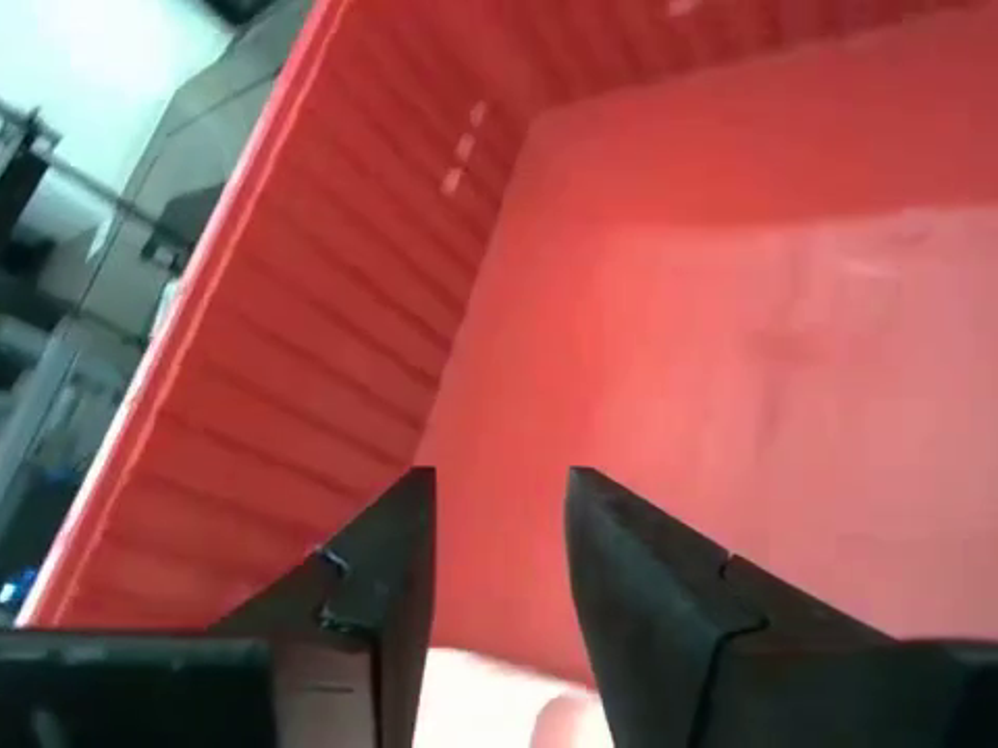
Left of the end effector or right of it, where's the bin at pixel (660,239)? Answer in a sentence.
The side of the gripper that the bin is on is the right.

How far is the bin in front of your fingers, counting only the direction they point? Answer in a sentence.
Projected onto the approach axis, the distance from the fingertips to the bin comes to 35.3cm.

